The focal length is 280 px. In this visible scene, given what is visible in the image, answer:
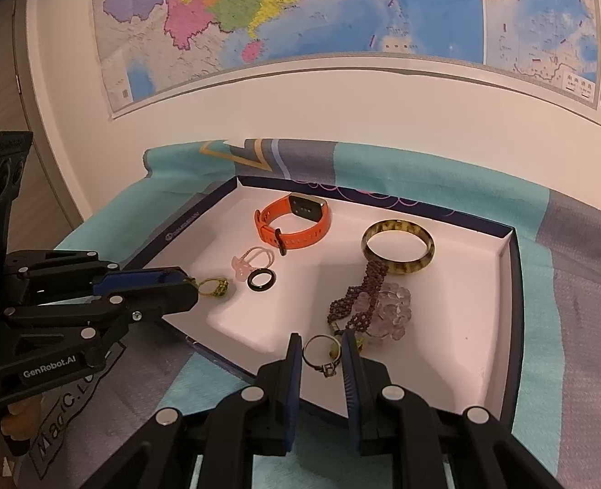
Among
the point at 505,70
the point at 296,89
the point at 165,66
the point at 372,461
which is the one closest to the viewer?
the point at 372,461

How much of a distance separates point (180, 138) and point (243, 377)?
0.475m

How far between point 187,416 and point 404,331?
0.130 meters

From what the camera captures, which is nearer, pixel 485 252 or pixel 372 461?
pixel 372 461

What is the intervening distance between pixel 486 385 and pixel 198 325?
0.671 feet

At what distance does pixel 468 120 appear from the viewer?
0.235m

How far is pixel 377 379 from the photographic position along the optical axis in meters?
0.084

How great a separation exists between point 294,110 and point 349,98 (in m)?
0.079

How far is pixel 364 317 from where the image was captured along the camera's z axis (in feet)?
0.529

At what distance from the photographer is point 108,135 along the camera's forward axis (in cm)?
62.1

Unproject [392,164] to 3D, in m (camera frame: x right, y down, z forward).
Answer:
(0.102, -0.092, 0.295)

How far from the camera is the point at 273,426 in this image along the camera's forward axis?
0.221 ft

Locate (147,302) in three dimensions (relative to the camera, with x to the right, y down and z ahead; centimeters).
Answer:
(-8.1, 2.9, 12.9)

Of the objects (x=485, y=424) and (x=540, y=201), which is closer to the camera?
(x=485, y=424)

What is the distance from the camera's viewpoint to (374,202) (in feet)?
0.826

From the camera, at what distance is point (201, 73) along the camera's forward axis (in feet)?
1.201

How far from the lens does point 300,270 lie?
0.224 metres
